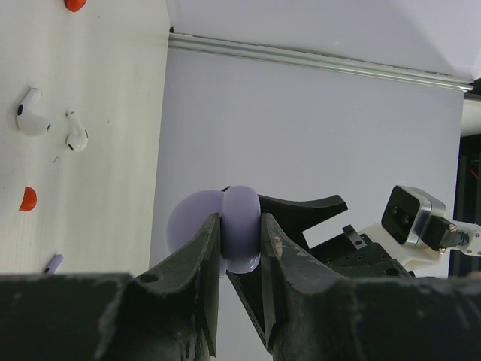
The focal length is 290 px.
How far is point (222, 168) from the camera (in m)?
0.808
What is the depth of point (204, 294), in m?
0.079
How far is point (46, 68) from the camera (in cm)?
20.2
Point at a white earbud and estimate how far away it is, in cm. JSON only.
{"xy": [32, 124], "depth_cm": 17.8}
